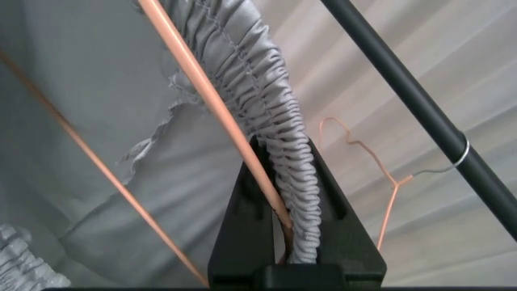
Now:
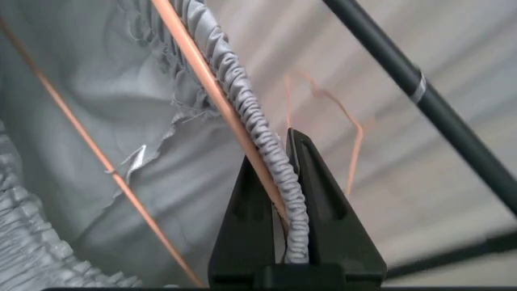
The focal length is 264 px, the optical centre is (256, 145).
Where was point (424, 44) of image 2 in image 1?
[463, 101]
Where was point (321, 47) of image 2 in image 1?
[356, 94]
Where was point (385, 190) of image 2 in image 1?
[413, 247]
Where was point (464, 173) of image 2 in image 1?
[505, 241]
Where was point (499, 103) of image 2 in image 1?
out of view
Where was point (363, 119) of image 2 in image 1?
[393, 169]
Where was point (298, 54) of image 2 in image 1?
[332, 99]
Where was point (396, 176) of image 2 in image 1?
[426, 234]
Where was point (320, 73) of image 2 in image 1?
[352, 119]
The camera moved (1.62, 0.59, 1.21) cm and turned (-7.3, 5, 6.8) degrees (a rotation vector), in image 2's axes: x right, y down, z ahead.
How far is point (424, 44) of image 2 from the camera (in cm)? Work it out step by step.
Same point in image 1: (463, 101)
Lens distortion: small
Corrected for the turn = (463, 101) rotated by (7.3, -5, -6.8) degrees = (426, 47)
Parallax in y = 47 − 44 = 3 px, too small to triangulate
Depth ≈ 74.8 cm
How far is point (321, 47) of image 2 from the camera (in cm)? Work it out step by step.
Same point in image 1: (356, 94)
Lens distortion: small
Corrected for the turn = (356, 94) rotated by (7.3, -5, -6.8) degrees = (325, 50)
Parallax in x = 325 − 321 = 4 px, too small to triangulate
Depth ≈ 92.3 cm
